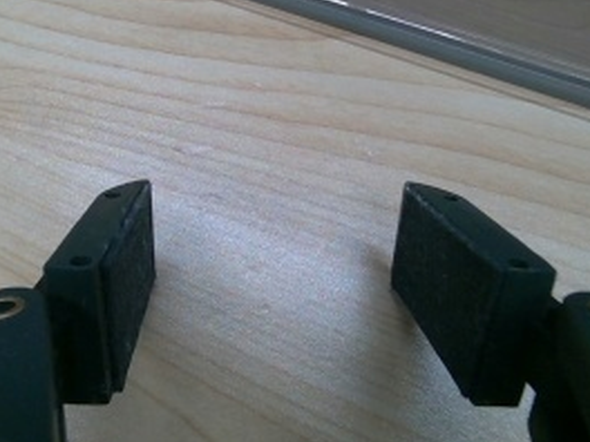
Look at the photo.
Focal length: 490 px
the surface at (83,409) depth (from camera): 9.1 centimetres
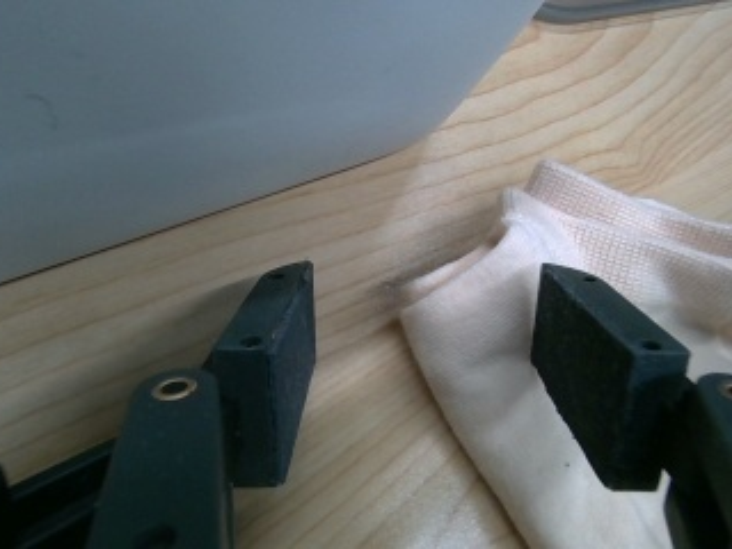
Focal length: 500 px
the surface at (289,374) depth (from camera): 7.6 centimetres
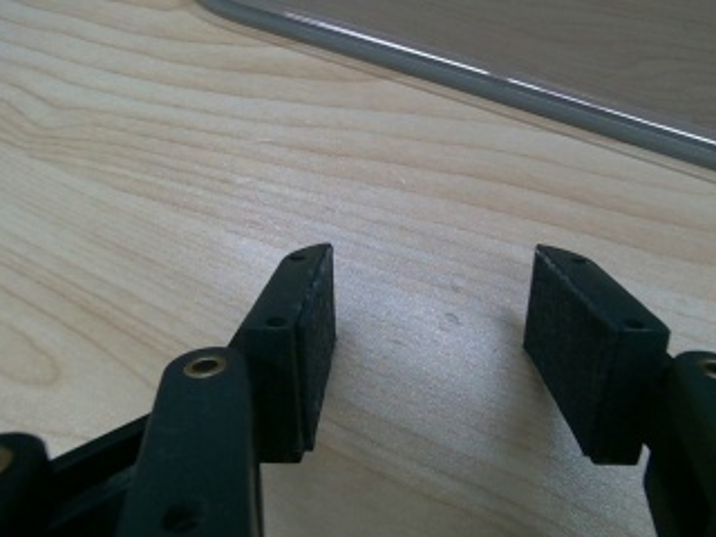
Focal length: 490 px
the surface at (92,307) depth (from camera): 11.8 centimetres
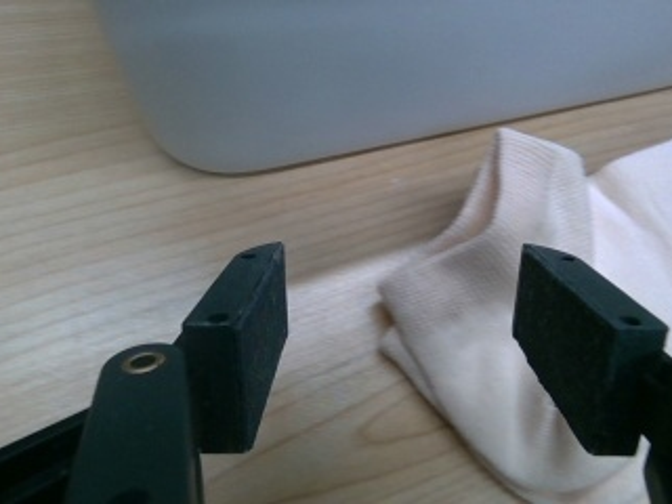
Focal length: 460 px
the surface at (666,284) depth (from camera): 15.0 centimetres
